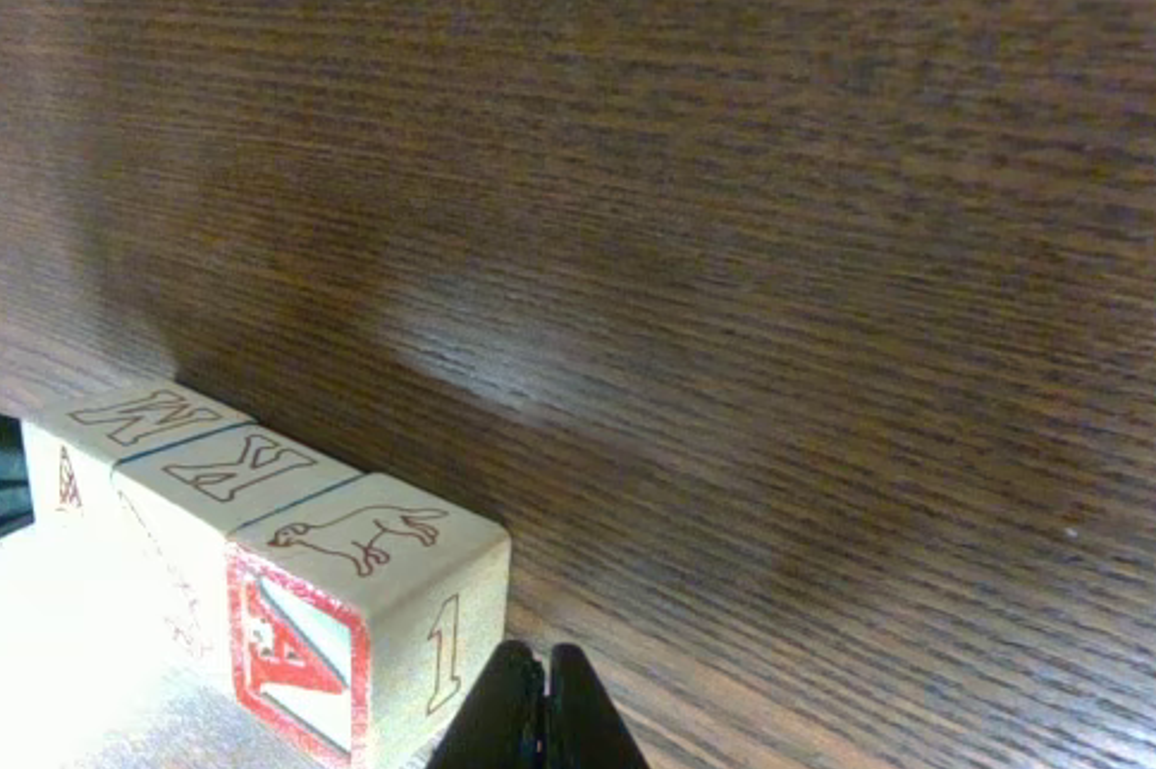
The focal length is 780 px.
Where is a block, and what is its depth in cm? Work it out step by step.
Position in the image: (369, 569)
Edges: (280, 730), (423, 493)
Size in pixels = √((423 - 280)² + (730 - 493)²) = 277 px
True size ≈ 4.0 cm
Depth = focal length · true size / size in pixels = 780 · 4.0 / 277 = 11.3 cm
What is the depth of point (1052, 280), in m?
0.074
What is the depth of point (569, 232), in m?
0.103
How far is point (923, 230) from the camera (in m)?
0.079
